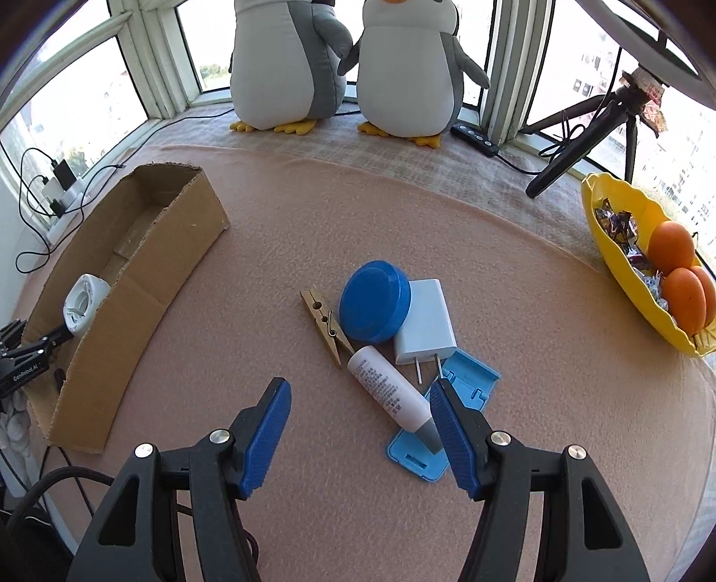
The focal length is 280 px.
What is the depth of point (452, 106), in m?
0.23
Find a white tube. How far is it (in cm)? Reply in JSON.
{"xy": [389, 390], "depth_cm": 14.0}
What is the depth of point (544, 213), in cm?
22.6
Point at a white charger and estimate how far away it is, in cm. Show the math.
Location: (425, 323)
Edges: (396, 334), (452, 329)
Apparent size = √((452 − 396)² + (334 − 329)²) = 56 px
Real size ≈ 3.3 cm
Depth = focal length × real size ÷ apparent size = 280 × 3.3 ÷ 56 = 16.5 cm
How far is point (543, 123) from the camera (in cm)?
22.6
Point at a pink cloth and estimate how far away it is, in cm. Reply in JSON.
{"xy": [537, 403], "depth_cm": 14.9}
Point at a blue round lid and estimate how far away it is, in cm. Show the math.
Location: (375, 302)
Edges: (358, 341), (391, 264)
Apparent size = √((391 − 358)² + (341 − 264)²) = 84 px
Real size ≈ 4.8 cm
Depth = focal length × real size ÷ apparent size = 280 × 4.8 ÷ 84 = 16.0 cm
